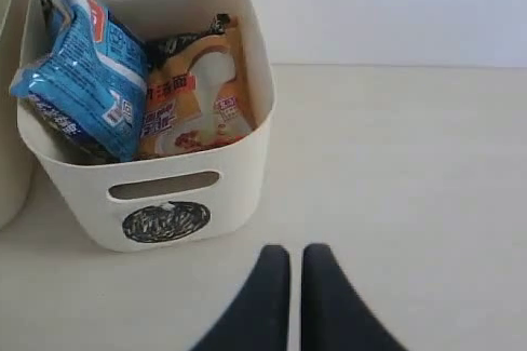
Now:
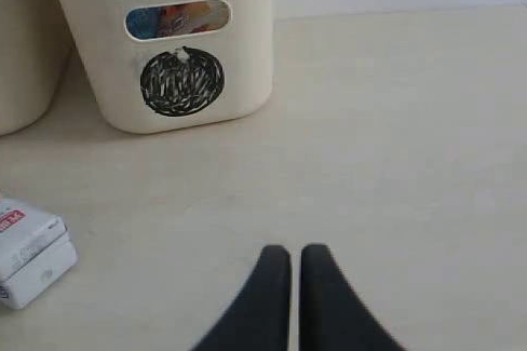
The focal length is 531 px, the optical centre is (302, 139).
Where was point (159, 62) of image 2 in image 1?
[142, 212]
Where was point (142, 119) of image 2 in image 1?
[123, 244]
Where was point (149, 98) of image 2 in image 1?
[131, 234]
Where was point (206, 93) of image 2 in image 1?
[191, 226]
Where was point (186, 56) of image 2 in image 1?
[171, 206]
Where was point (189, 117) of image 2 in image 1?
[172, 241]
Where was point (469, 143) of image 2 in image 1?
[447, 295]
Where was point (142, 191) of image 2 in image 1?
[121, 338]
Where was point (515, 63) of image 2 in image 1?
[510, 172]
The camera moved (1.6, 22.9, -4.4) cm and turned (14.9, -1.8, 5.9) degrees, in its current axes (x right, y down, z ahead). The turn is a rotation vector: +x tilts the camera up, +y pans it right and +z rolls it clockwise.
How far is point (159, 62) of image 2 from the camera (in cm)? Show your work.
In image 1: (142, 212)
Lens distortion: small
Corrected for the turn = (142, 212) rotated by (-14.9, 1.8, -5.9) degrees = (165, 377)
Disparity in y = 377 - 62 = 315 px
Pixels from centre = 377 - 139 = 238 px
Depth = (focal length · move down - pixels from centre · move ahead) / disparity = (531 · 22.9 - 238 · (-4.4)) / 315 = (12159.9 - (-1047.2)) / 315 = 13207.1 / 315 = 41.9 cm
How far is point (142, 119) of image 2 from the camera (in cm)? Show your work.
In image 1: (123, 244)
Lens distortion: small
Corrected for the turn = (123, 244) rotated by (-14.9, 1.8, -5.9) degrees = (145, 416)
Disparity in y = 416 - 119 = 297 px
Pixels from centre = 416 - 139 = 277 px
Depth = (focal length · move down - pixels from centre · move ahead) / disparity = (531 · 22.9 - 277 · (-4.4)) / 297 = (12159.9 - (-1218.8)) / 297 = 13378.7 / 297 = 45.0 cm
